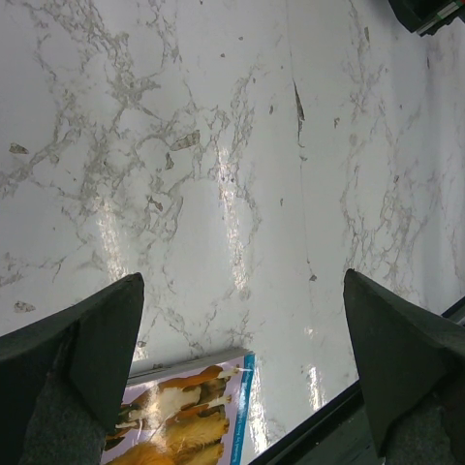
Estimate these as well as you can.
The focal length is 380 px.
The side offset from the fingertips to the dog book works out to 4.5 centimeters to the left.
